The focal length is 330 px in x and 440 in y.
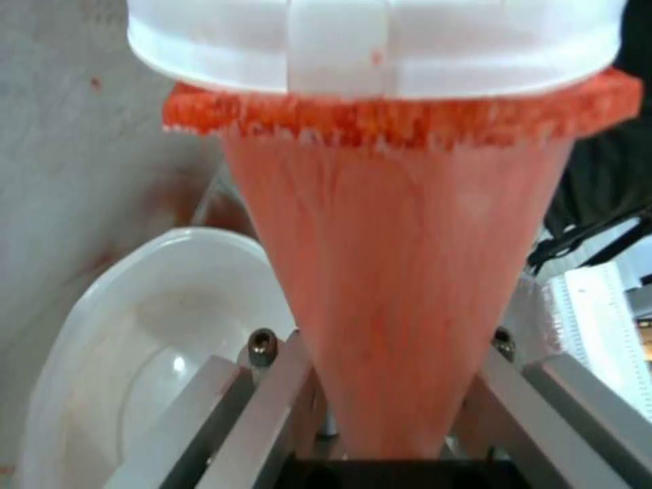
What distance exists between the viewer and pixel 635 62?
0.589 m

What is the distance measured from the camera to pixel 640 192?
2.099 feet
